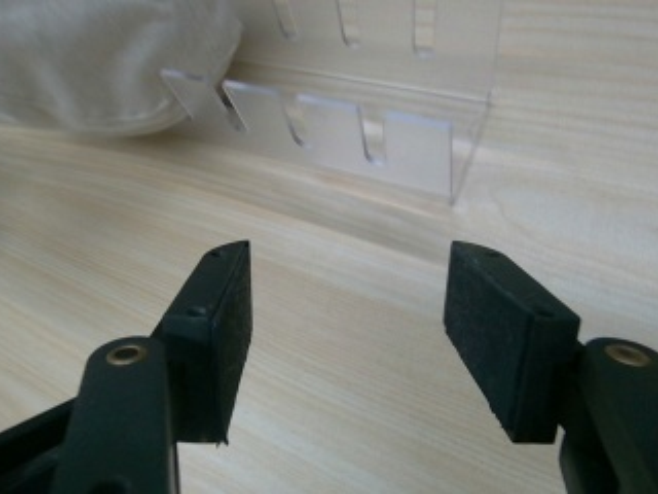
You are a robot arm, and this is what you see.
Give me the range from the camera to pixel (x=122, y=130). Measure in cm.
21.7 centimetres from the camera.
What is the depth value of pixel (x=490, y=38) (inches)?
I'd estimate 8.0 inches.
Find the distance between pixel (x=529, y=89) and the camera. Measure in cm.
It's about 23.6 centimetres away.
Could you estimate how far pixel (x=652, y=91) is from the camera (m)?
0.219 metres, roughly.
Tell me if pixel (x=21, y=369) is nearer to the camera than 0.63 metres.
yep
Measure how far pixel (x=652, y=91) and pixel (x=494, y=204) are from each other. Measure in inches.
I get 3.6 inches.
